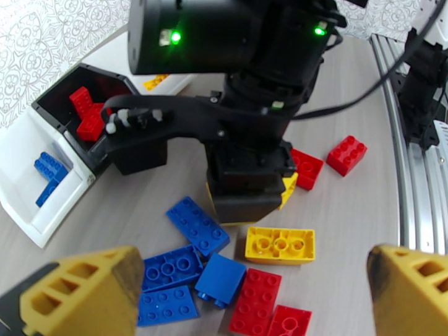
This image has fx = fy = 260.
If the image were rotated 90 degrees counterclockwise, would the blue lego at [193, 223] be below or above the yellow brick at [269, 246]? below
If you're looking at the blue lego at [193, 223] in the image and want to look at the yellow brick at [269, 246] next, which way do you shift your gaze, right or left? right
